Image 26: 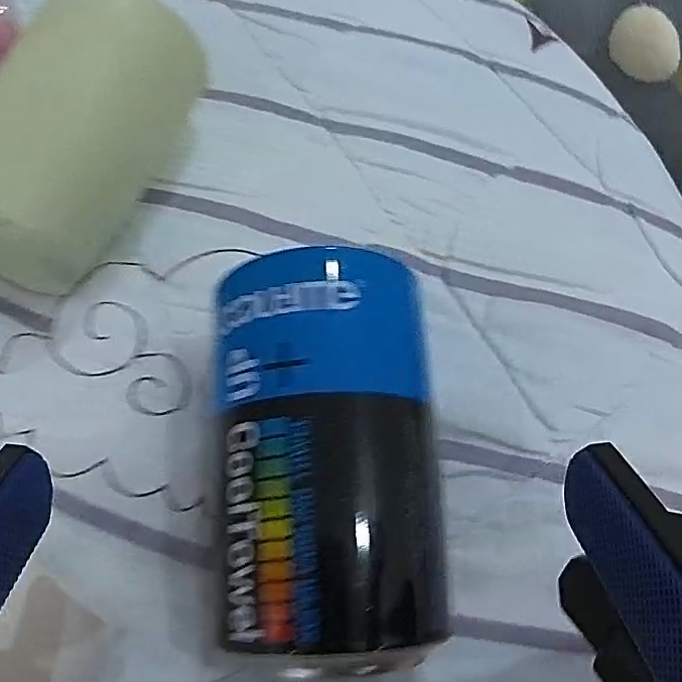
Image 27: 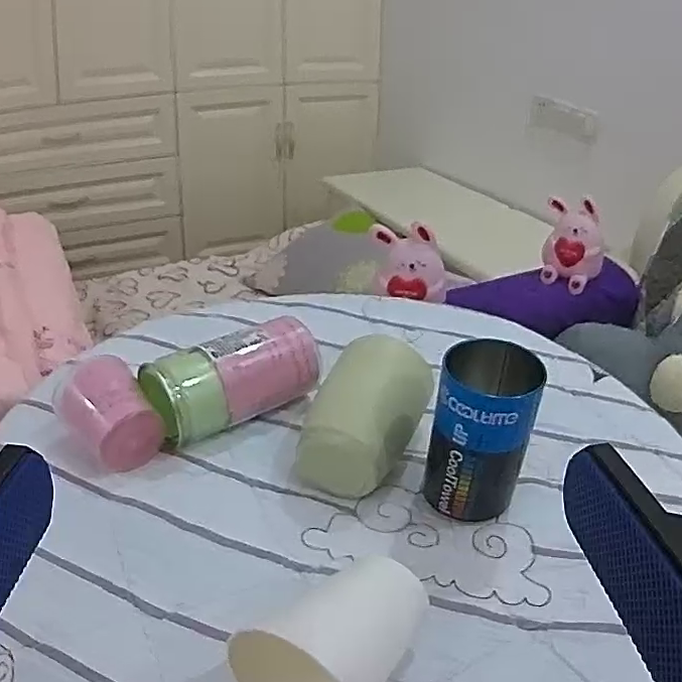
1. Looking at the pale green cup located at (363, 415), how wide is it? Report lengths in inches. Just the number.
2.9
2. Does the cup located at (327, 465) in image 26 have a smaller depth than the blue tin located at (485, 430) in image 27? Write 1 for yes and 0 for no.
1
